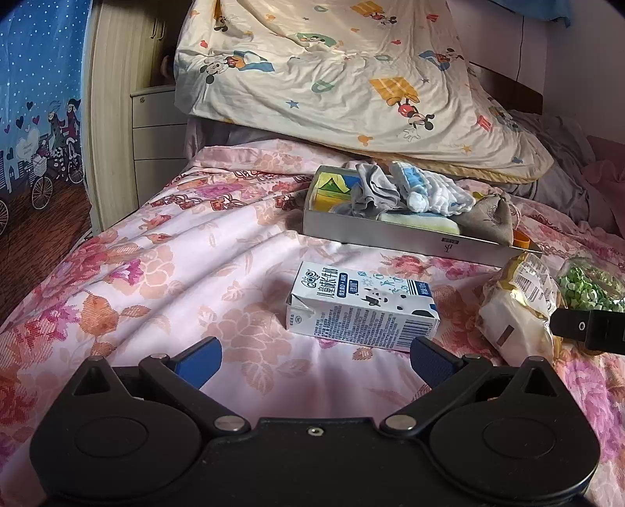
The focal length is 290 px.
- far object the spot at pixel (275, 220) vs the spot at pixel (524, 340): The spot at pixel (275, 220)
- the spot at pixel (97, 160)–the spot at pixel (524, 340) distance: 116.0 cm
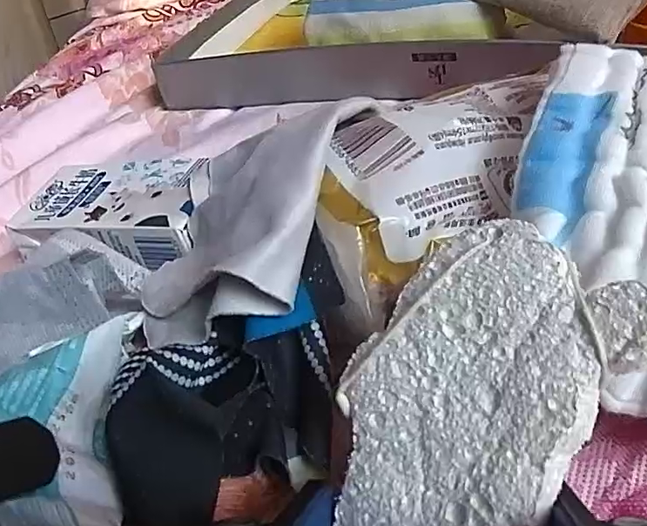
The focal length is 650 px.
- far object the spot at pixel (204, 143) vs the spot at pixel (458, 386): The spot at pixel (204, 143)
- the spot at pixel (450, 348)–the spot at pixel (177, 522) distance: 10.1 cm
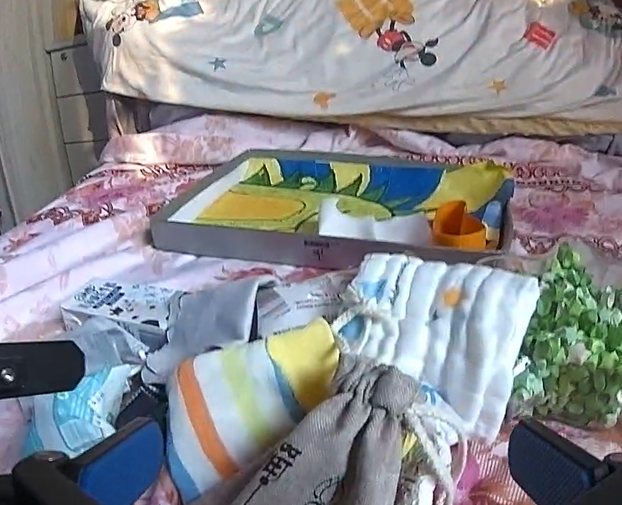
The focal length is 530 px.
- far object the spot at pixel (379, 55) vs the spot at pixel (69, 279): The spot at pixel (379, 55)
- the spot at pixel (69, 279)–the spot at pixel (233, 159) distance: 27.7 cm
